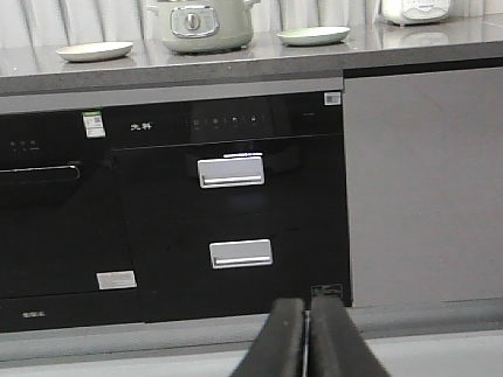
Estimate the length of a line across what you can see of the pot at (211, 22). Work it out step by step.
Physical size ≈ 23.4 cm
Edge pixels: (158, 27), (251, 20)
Size in pixels = √((251 − 158)² + (27 − 20)²) = 93 px
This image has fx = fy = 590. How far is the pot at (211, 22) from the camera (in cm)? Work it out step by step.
Distance = focal length × physical size ÷ size in pixels = 590 × 23.4 ÷ 93 = 148.5 cm
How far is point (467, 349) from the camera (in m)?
1.613
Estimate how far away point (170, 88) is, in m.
1.403
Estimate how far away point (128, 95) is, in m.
1.409
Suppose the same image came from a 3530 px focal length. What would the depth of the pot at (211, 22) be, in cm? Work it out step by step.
Distance = focal length × physical size ÷ size in pixels = 3530 × 23.4 ÷ 93 = 888.2 cm
